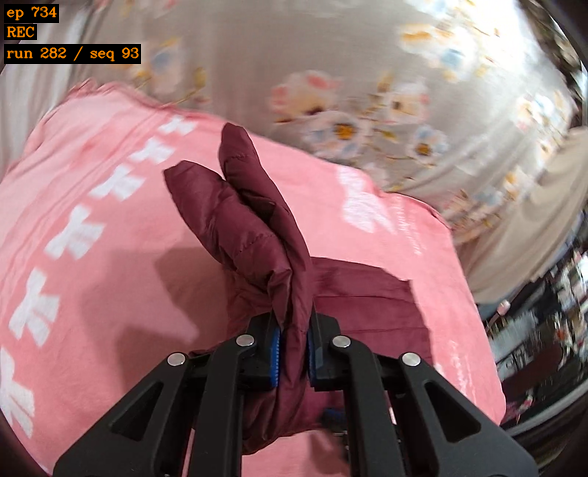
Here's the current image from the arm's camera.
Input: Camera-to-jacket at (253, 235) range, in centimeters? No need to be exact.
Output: 10cm
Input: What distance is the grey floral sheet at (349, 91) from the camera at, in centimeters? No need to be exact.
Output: 52cm
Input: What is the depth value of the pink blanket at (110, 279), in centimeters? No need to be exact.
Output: 23cm
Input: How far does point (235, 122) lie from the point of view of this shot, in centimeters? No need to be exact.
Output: 61cm
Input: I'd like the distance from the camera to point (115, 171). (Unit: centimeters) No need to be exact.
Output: 35cm
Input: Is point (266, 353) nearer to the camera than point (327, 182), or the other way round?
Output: point (266, 353)
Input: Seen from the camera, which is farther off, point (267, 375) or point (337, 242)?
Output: point (337, 242)
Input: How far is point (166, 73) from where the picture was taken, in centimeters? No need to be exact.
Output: 44cm
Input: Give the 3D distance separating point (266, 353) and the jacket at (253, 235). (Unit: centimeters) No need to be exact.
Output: 5cm
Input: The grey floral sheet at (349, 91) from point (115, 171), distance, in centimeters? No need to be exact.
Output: 61cm
